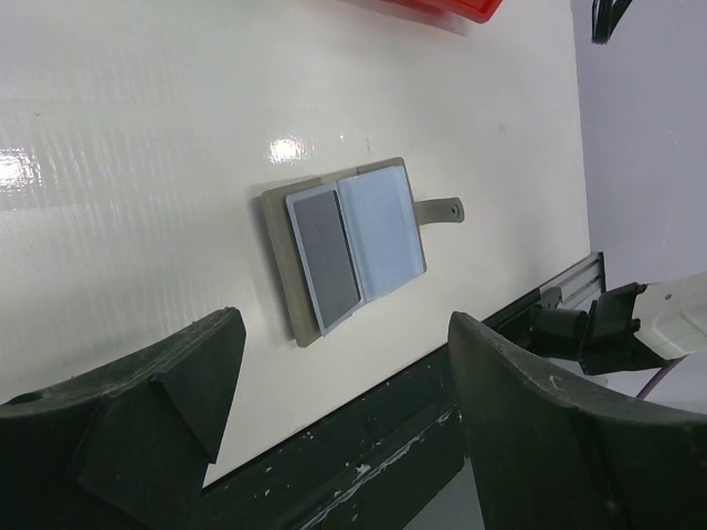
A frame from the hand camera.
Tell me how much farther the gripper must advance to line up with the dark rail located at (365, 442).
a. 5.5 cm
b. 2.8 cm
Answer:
b.
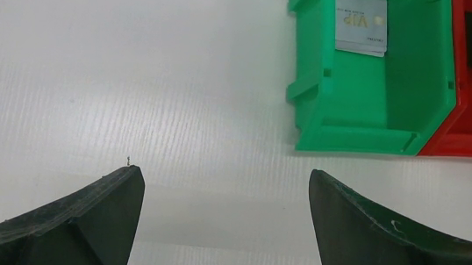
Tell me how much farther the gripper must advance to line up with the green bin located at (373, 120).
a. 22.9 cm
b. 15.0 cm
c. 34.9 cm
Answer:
b.
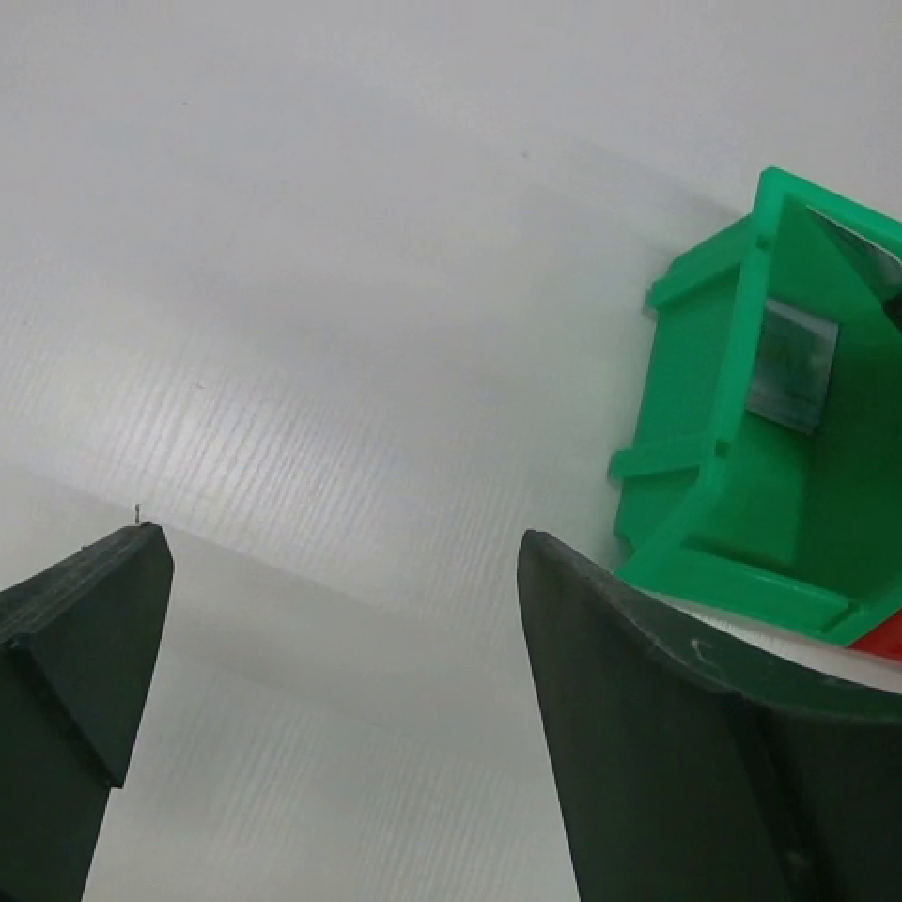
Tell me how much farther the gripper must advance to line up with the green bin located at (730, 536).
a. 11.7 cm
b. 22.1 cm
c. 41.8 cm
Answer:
a.
